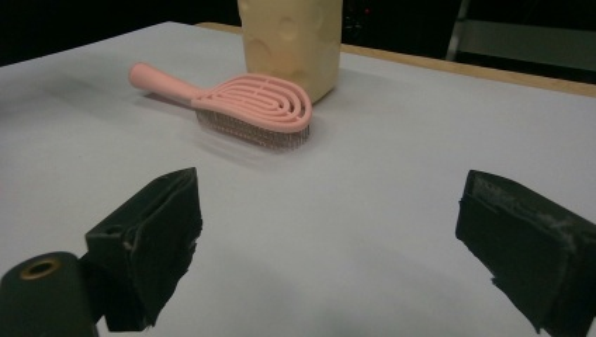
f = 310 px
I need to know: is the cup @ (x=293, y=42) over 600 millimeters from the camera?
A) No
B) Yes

A)

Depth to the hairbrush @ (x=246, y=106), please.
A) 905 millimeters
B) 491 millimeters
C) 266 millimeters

C)

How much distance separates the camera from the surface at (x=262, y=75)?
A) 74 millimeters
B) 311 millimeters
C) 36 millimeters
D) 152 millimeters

B)

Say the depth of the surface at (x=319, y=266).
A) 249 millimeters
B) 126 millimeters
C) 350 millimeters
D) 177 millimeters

D)

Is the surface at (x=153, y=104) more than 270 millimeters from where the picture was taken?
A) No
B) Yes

B)

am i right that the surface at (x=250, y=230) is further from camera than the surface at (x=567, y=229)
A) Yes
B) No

A)

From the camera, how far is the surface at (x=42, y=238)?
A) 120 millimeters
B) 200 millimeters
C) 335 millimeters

B)

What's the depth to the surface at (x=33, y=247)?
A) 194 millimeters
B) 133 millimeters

A)

